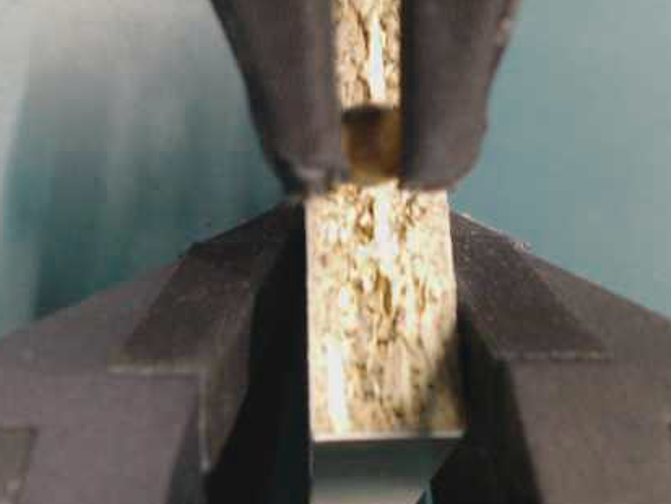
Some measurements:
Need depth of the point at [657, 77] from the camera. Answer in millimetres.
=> 185 mm
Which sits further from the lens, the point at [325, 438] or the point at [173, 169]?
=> the point at [173, 169]
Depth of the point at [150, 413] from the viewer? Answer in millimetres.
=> 80 mm
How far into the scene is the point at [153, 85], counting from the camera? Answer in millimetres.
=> 179 mm
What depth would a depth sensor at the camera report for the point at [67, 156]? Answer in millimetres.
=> 174 mm
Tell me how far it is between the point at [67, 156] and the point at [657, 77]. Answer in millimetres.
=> 105 mm
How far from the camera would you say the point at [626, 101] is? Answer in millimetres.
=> 183 mm
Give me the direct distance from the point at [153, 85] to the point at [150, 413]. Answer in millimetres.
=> 109 mm
